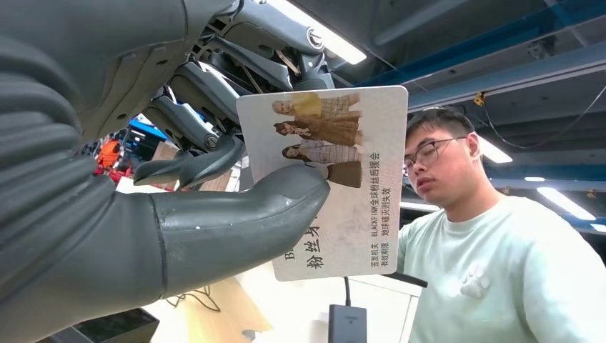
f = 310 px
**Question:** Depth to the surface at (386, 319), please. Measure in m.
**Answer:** ~0.47 metres

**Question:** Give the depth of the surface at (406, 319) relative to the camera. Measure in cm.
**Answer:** ~48 centimetres

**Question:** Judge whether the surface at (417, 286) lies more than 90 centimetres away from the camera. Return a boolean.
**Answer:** false

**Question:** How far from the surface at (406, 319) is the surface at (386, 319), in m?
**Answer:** ~0.04 metres

